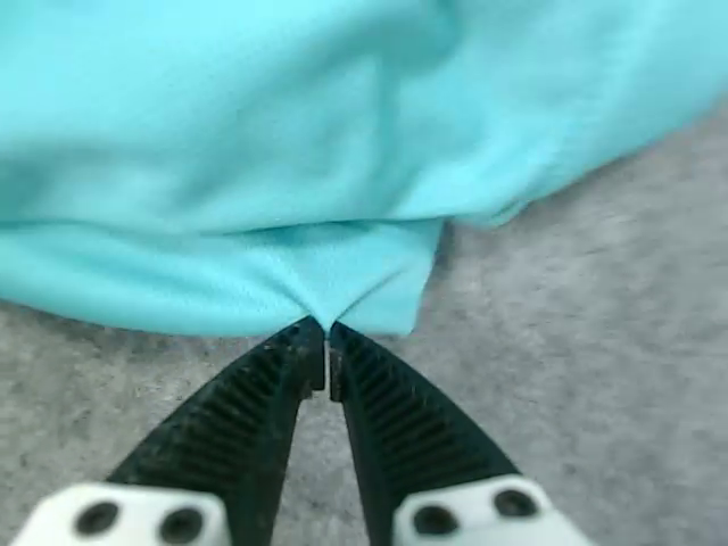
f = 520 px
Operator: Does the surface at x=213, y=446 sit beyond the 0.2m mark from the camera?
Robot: no
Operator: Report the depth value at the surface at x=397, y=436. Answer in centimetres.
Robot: Approximately 9.6cm.
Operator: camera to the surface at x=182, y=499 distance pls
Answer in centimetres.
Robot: Close to 7.6cm.
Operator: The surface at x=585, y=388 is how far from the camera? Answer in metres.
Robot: The surface at x=585, y=388 sits about 0.172m away.
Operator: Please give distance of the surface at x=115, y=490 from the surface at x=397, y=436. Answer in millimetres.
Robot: About 47mm.
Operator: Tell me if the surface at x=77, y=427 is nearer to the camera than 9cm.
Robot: no
